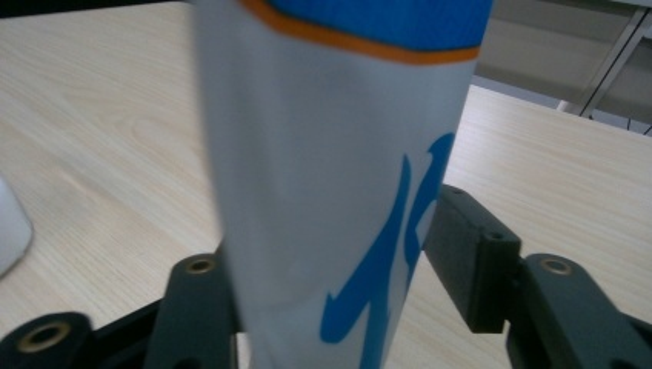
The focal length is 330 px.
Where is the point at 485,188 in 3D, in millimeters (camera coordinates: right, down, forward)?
(128, 2, 265)

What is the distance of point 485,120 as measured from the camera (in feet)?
1.18

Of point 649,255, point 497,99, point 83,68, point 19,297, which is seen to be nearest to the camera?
point 19,297

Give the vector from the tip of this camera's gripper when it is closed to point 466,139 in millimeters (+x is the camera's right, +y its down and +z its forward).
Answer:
(129, -54, 211)

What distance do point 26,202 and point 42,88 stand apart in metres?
0.18

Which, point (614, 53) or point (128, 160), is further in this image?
point (614, 53)

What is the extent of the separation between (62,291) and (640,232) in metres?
0.37

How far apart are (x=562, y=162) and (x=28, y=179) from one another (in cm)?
43.1

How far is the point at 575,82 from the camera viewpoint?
114.0cm

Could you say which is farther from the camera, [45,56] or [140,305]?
[45,56]

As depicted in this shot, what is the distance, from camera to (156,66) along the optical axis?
388 millimetres

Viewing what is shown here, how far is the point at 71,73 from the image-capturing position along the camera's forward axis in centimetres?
35.4

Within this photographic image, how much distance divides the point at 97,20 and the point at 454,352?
615 millimetres

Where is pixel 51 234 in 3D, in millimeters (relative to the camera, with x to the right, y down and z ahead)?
(-156, 28, 188)

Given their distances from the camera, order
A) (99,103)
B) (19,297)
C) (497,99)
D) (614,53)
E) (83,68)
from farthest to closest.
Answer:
(614,53) → (497,99) → (83,68) → (99,103) → (19,297)

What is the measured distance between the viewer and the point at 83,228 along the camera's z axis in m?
0.19

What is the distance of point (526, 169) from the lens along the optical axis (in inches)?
11.49

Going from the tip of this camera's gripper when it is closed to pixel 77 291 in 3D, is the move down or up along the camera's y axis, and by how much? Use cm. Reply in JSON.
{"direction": "down", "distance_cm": 4.4}

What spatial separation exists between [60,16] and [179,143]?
409mm

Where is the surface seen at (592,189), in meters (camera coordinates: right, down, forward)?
(0.225, 0.003, 0.278)

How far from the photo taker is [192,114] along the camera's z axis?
0.31 meters

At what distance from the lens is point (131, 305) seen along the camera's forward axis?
0.16 metres

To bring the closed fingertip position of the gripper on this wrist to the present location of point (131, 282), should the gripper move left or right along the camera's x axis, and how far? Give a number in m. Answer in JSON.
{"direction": "left", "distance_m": 0.109}

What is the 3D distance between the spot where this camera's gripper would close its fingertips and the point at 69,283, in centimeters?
15.3

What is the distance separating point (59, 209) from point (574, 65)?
1.41 m

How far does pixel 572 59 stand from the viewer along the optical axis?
1098mm

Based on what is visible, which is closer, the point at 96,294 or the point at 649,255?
the point at 96,294
